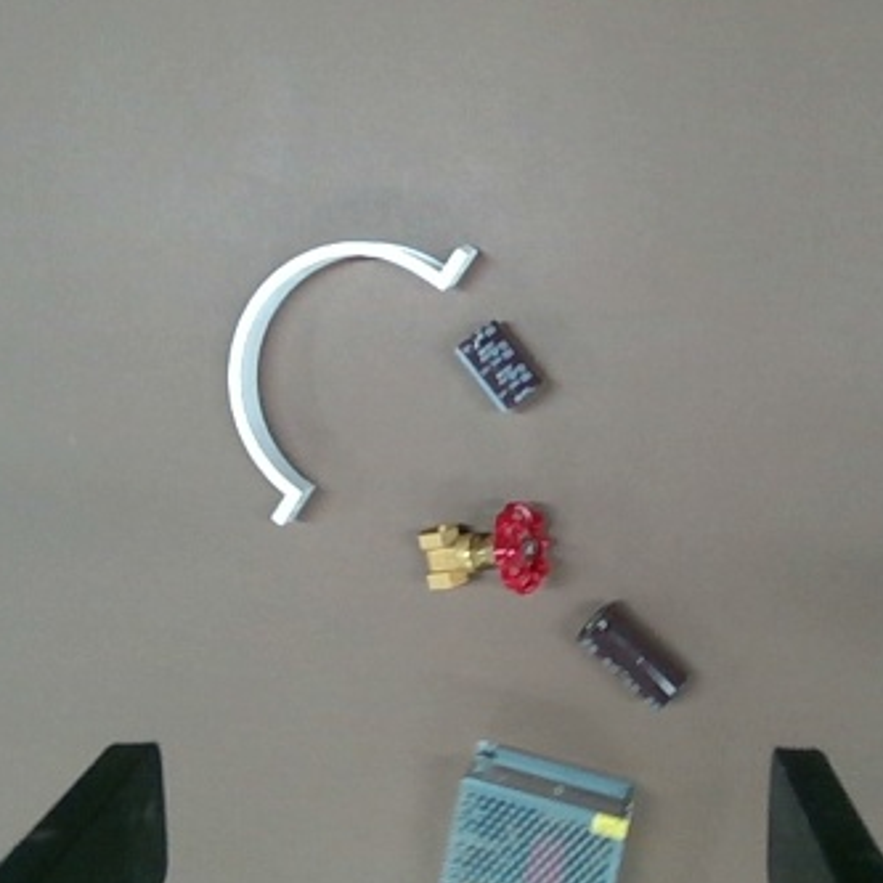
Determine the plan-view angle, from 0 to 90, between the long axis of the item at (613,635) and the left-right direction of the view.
39°

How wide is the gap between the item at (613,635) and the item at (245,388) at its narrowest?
176 mm

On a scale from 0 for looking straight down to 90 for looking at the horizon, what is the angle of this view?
16°

